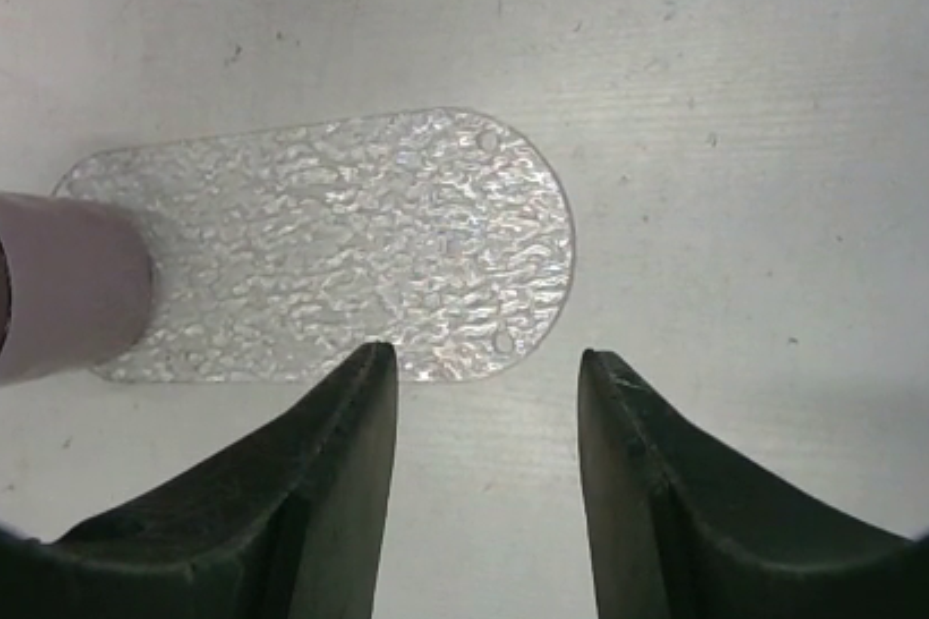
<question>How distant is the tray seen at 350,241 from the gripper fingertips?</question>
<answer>approx. 0.260m</answer>
